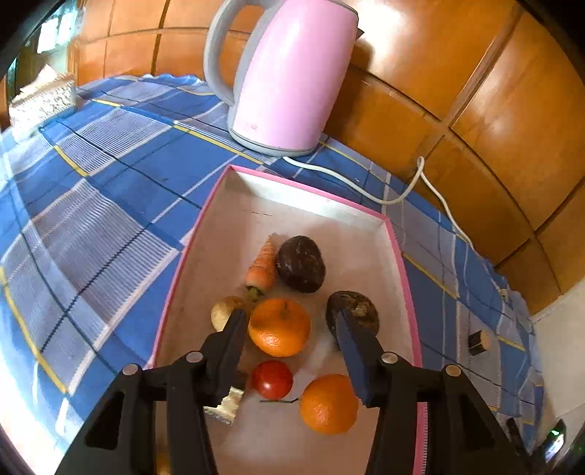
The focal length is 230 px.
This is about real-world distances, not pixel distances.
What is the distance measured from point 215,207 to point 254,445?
18.5 centimetres

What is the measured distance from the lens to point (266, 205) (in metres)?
0.22

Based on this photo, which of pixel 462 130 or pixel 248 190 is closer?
pixel 248 190

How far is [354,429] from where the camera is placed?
0.405ft

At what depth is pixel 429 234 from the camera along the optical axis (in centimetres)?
32.6

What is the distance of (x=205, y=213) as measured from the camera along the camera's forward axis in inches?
6.36

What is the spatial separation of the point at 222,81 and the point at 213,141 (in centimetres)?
8.5

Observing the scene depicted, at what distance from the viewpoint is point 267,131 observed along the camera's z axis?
0.25 m

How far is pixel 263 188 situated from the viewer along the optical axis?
0.707ft

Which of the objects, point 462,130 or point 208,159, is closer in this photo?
point 208,159

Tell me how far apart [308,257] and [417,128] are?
1.202 ft

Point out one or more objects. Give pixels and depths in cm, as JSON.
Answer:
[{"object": "orange", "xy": [279, 327], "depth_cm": 12.5}, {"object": "pink-rimmed tray", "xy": [398, 255], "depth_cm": 20.8}]

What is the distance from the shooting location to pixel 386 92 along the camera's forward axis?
11.95 inches

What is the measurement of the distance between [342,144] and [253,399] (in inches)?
16.25

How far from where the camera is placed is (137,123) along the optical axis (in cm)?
24.6

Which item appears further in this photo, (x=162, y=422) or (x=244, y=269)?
(x=244, y=269)

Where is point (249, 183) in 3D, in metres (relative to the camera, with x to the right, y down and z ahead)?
(-0.041, -0.070, 0.211)

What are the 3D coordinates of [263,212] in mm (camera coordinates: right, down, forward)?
(-26, -41, 213)
